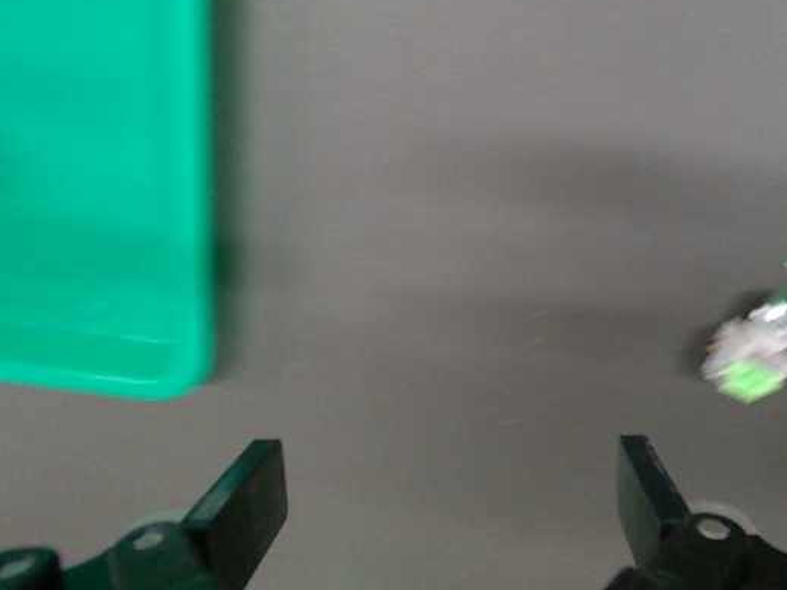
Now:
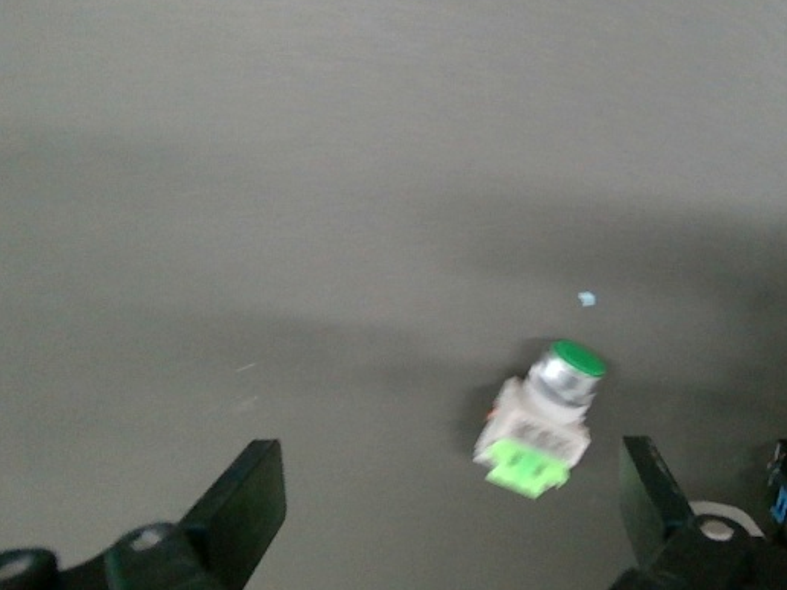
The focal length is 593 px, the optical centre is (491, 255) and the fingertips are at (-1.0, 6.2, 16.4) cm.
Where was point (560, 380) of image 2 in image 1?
[777, 320]
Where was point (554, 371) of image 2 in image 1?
[772, 314]
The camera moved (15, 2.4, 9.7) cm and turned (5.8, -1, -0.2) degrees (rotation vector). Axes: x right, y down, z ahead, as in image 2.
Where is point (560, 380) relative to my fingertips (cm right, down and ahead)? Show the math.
Match in image 1: (777, 320)
Lens distortion: small
Without the rotation = (777, 320) rotated by (-5.8, 1, 0.2) degrees = (794, 384)
Disparity in x = 794 − 560 = 234 px
Pixels from centre = 794 − 491 = 303 px
Depth = (focal length × move right − pixels from centre × move ahead) ÷ disparity = (593 × 15 − 303 × 9.7) ÷ 234 = (8895 − 2939.1) ÷ 234 = 5955.9 ÷ 234 = 25.5 cm
Right of the camera = (x − centre x) × depth ÷ focal length = (560 − 491) × 25.5 ÷ 593 = 3.0 cm
Down from the camera = (y − centre y) × depth ÷ focal length = (380 − 255) × 25.5 ÷ 593 = 5.4 cm
From the fingertips = (right, down, depth) − fingertips = (3.0, 5.4, 25.5) − (-1.0, 6.2, 16.4) = (4.0, -0.8, 9.1) cm
Would the fingertips close on that exact spot? no
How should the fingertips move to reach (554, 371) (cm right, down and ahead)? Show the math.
Match in image 1: (772, 314)
Lens distortion: small
Without the rotation = (772, 314) rotated by (-5.8, 1, 0.2) degrees = (789, 377)
Disparity in x = 789 − 554 = 235 px
Pixels from centre = 789 − 491 = 298 px
Depth = (focal length × move right − pixels from centre × move ahead) ÷ disparity = (593 × 15 − 298 × 9.7) ÷ 235 = (8895 − 2890.6) ÷ 235 = 6004.4 ÷ 235 = 25.6 cm
Right of the camera = (x − centre x) × depth ÷ focal length = (554 − 491) × 25.6 ÷ 593 = 2.7 cm
Down from the camera = (y − centre y) × depth ÷ focal length = (371 − 255) × 25.6 ÷ 593 = 5.0 cm
From the fingertips = (right, down, depth) − fingertips = (2.7, 5.0, 25.6) − (-1.0, 6.2, 16.4) = (3.7, -1.2, 9.2) cm
Would the fingertips close on that exact spot? no
